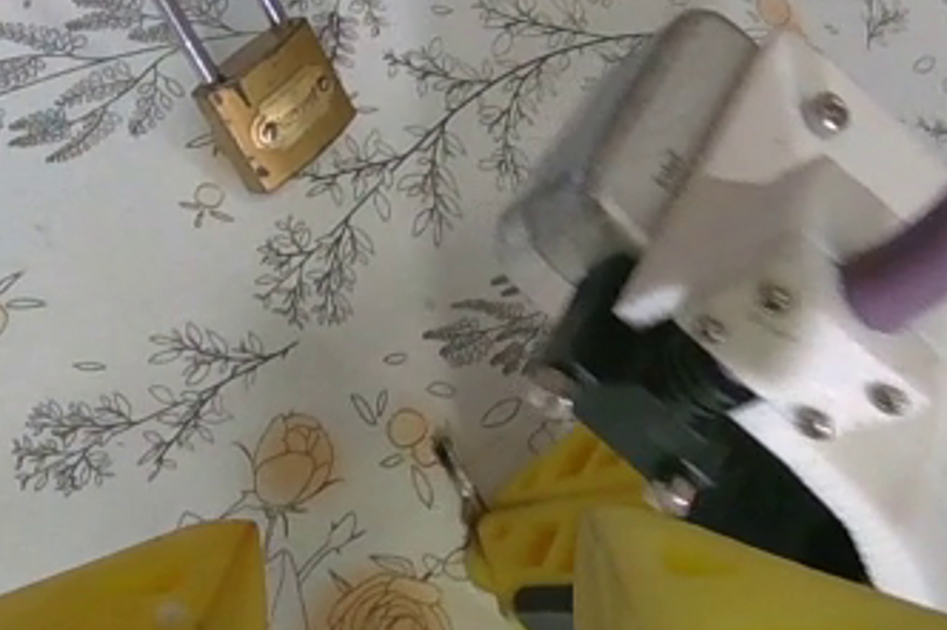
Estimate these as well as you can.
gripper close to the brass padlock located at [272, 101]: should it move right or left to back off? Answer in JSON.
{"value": "right"}

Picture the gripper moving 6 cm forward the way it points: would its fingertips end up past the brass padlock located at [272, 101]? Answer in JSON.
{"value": false}

